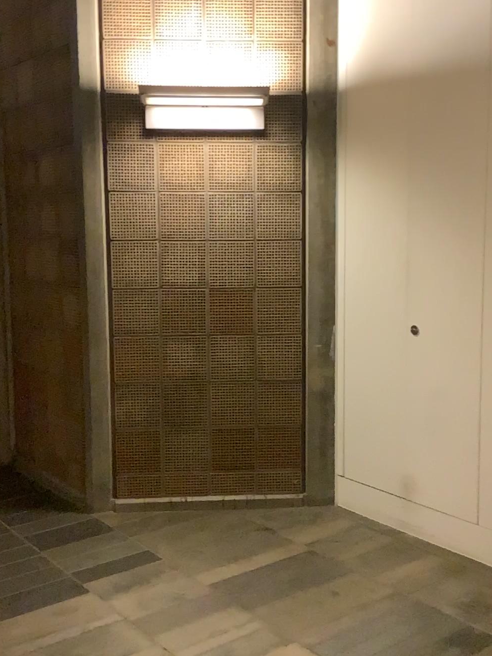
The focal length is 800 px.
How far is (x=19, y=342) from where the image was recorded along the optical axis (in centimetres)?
494

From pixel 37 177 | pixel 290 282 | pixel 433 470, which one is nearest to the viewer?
pixel 433 470

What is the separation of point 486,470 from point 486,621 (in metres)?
0.72

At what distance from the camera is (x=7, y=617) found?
3.14m

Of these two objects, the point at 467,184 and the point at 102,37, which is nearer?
the point at 467,184

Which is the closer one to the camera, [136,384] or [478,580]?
[478,580]

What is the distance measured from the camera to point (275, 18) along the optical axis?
4.05 m

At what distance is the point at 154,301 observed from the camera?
13.8 ft

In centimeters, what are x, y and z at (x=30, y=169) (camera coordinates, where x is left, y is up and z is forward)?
(125, 92, 465)

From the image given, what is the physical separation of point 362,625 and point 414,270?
1.63 meters

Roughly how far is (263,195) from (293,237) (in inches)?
10.6

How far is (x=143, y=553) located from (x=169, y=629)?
726 mm

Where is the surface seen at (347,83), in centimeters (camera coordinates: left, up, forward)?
(-52, 125, 405)

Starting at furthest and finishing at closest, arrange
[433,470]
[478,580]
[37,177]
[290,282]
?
[37,177]
[290,282]
[433,470]
[478,580]

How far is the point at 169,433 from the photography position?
14.2ft

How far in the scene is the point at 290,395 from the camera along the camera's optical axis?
14.2ft

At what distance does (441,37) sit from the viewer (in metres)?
3.55

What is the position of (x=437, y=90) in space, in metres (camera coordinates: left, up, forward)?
(-0.87, 1.08, 3.60)

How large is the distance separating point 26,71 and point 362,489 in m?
2.98

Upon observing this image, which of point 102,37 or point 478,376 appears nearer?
point 478,376

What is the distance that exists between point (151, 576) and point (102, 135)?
7.10 feet

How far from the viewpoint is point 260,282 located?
4.23 metres

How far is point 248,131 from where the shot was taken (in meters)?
4.10
